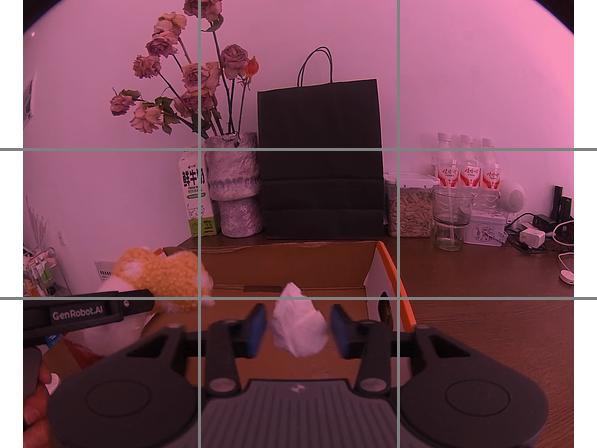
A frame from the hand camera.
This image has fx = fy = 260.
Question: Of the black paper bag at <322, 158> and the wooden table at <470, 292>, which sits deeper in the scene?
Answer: Ranking the black paper bag at <322, 158> and the wooden table at <470, 292> by depth, the farther comes out as the black paper bag.

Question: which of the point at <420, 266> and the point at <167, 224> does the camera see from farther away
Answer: Measured from the camera, the farther of the point at <420, 266> and the point at <167, 224> is the point at <167, 224>.

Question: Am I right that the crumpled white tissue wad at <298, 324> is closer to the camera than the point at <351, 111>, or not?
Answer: Yes

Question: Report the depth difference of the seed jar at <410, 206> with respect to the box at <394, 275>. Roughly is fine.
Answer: The depth of the seed jar at <410, 206> exceeds that of the box at <394, 275> by 0.25 meters.

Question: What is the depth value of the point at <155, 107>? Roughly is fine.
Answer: Looking through the camera, the point at <155, 107> is about 0.42 meters away.

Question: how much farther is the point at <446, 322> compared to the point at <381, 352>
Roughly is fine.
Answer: Taking the point at <381, 352> as the reference, the point at <446, 322> is farther away by 0.19 meters.

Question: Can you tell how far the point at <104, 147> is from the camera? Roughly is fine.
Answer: As far as I can tell, the point at <104, 147> is 0.71 meters from the camera.

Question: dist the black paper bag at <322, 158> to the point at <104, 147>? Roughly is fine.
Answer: The segment joining the black paper bag at <322, 158> and the point at <104, 147> has a length of 0.85 meters.

